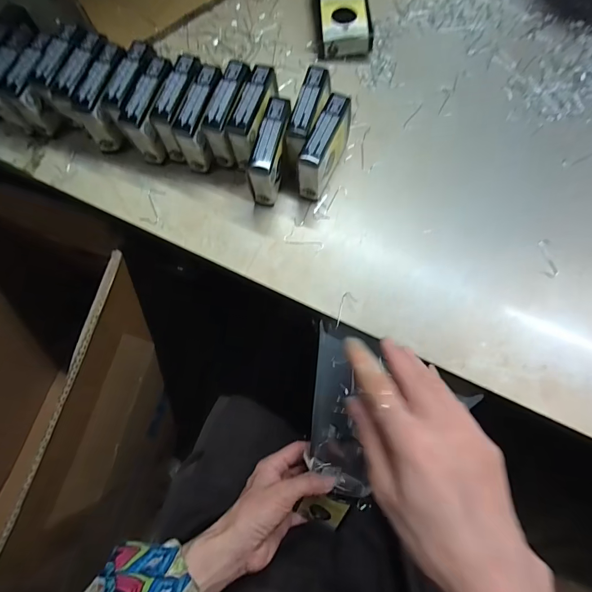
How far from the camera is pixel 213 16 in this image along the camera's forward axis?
398 mm

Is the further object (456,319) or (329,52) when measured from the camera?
(329,52)

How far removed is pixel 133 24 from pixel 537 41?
43.5 centimetres

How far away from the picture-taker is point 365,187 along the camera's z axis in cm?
34.0

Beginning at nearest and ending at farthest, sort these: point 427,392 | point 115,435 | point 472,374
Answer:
point 427,392, point 472,374, point 115,435

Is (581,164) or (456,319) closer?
(456,319)

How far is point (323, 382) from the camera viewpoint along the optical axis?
34.0 centimetres

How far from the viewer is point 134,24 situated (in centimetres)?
37.6

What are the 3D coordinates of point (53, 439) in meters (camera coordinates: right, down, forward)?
(-0.228, 0.135, 0.331)

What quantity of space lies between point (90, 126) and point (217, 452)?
39.0 centimetres

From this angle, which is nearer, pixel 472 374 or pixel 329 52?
pixel 472 374

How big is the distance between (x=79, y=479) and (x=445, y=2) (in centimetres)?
67.4

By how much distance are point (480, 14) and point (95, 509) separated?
743 mm

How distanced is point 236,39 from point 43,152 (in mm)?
237

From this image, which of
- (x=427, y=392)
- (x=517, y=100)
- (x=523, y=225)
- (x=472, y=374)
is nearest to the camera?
(x=427, y=392)

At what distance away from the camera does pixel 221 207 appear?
33.3 centimetres

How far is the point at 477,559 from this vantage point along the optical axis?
0.584 feet

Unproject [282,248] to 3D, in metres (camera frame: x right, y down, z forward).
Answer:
(-0.012, -0.044, 0.325)

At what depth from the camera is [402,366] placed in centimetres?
25.9

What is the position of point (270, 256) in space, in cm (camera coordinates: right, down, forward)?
(-2.3, -3.6, 32.4)

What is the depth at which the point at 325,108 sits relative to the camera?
29.6cm

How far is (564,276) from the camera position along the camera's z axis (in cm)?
31.1

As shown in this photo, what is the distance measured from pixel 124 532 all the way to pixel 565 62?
0.855 meters
